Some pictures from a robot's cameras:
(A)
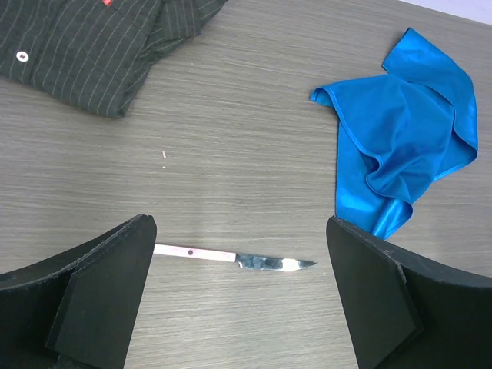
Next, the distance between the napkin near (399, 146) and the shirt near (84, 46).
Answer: approx 47.9 cm
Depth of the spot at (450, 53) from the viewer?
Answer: Around 61.2 cm.
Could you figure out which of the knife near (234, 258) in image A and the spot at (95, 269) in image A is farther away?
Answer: The knife near (234, 258) in image A, it's more distant.
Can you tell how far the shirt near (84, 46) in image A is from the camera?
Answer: Looks like 35.2 cm.
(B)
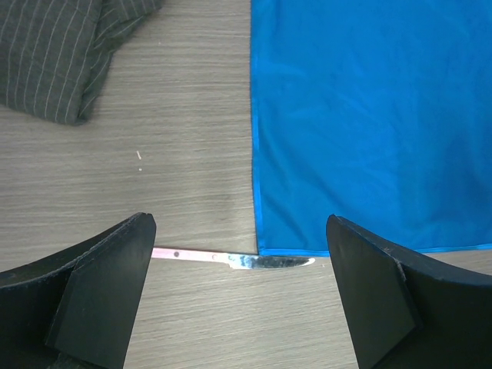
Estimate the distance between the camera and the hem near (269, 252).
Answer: Looks like 38.6 cm.
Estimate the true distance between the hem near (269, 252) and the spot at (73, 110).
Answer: Close to 27.9 cm.
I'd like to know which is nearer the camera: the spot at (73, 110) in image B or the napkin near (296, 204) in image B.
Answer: Pretty sure it's the spot at (73, 110) in image B.
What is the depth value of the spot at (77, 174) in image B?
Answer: It's about 35.4 cm away.
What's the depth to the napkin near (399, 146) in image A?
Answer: The camera is 49.8 cm from the napkin near (399, 146) in image A.
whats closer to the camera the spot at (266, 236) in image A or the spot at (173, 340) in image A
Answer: Closer: the spot at (173, 340) in image A
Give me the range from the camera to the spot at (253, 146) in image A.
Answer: 43.8 cm.
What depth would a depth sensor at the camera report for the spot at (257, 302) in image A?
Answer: Roughly 39.1 cm from the viewpoint.
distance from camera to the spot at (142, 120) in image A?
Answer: Close to 40.0 cm.
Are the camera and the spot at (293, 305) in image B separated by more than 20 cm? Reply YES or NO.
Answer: YES.
